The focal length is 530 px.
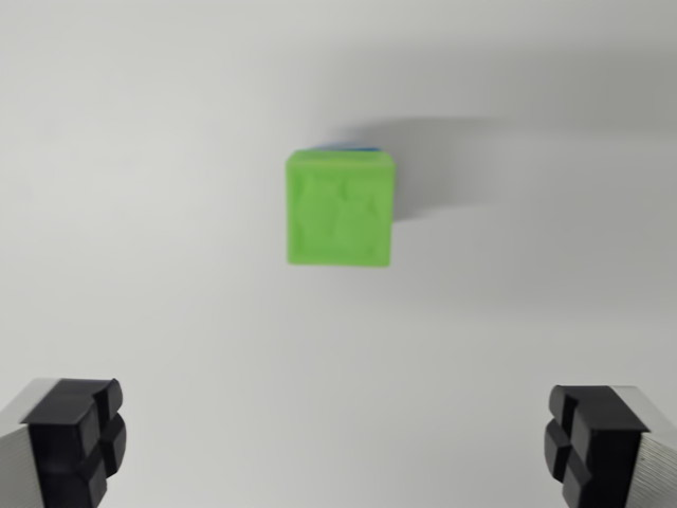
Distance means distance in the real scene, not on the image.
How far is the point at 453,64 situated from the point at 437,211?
3.85 inches

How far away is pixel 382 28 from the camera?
346 millimetres

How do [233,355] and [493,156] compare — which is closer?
[493,156]

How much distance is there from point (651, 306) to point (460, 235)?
0.503ft

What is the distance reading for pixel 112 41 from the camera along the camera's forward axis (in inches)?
13.70

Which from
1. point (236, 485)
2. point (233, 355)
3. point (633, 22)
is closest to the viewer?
point (633, 22)

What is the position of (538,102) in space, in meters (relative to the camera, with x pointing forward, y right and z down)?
(0.359, 0.128, -0.102)

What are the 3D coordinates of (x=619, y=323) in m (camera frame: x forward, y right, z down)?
(0.403, 0.204, 0.051)

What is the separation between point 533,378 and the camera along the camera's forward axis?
416mm

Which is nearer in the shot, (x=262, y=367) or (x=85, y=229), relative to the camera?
(x=85, y=229)

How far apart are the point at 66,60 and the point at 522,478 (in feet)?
1.505

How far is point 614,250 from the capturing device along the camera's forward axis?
38.7cm

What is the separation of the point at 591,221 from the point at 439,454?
21.6 cm

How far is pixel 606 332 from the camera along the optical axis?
40.5cm

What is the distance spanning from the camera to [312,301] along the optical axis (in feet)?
1.306

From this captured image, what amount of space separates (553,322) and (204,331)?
0.262 metres

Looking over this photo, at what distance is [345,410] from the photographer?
0.424 m

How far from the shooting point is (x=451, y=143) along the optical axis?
0.366 metres

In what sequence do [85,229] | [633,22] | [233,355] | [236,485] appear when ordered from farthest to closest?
[236,485]
[233,355]
[85,229]
[633,22]

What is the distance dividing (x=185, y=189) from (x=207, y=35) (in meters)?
0.102

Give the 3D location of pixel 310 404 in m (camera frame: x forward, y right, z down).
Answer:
(0.422, -0.028, 0.118)

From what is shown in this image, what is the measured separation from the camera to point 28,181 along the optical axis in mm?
373

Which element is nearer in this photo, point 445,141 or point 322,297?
point 445,141
